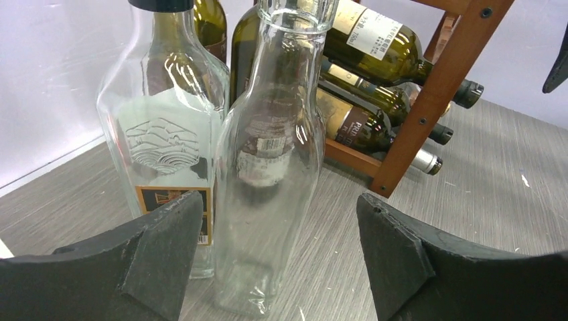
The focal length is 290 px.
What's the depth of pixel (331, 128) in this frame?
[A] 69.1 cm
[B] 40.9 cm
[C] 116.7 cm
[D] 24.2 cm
[B]

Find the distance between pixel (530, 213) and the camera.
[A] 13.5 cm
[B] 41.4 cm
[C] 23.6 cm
[B]

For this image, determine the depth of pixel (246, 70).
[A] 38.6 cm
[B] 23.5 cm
[B]

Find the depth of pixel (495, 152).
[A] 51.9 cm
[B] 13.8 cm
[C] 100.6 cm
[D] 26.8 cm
[A]

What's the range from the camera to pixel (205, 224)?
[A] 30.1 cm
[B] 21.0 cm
[B]

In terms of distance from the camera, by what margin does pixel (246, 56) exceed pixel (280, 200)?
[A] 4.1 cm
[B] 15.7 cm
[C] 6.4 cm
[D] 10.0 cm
[C]

